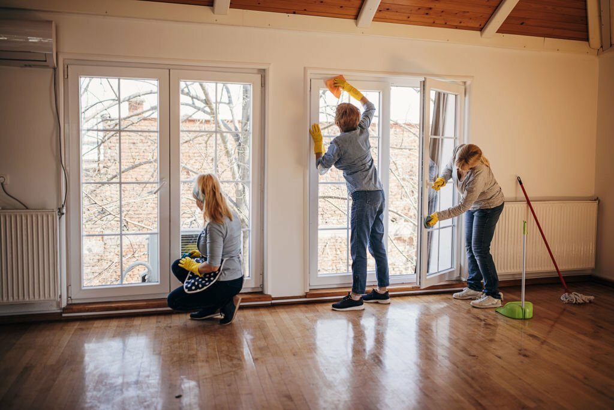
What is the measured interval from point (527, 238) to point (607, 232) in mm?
893

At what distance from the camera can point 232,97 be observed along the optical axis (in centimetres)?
411

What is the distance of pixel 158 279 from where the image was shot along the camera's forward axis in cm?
401

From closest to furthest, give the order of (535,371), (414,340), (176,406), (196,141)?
(176,406) → (535,371) → (414,340) → (196,141)

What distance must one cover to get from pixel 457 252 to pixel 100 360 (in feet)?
10.6

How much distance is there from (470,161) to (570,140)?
175 cm

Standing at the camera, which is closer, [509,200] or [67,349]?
[67,349]

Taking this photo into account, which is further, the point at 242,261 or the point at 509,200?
the point at 509,200

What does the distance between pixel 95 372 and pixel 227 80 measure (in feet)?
7.71

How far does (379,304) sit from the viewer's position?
4.23 meters

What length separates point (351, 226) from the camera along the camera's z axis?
4.18 metres

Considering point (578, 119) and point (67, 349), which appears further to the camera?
point (578, 119)

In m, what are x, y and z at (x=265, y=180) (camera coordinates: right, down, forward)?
(-0.34, -0.20, 4.12)

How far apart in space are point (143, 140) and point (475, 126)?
2.96 metres

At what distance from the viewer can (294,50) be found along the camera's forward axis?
412 cm

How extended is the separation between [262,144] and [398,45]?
57.9 inches

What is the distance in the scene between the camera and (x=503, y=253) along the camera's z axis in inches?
189

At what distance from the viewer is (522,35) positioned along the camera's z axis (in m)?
4.75

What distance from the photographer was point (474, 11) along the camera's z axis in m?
4.43

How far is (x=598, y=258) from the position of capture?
5.14m

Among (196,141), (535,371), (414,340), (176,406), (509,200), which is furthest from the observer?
(509,200)

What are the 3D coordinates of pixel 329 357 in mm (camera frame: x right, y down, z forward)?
(137, 927, 3062)

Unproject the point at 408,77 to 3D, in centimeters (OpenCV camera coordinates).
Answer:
(88, -112, 441)
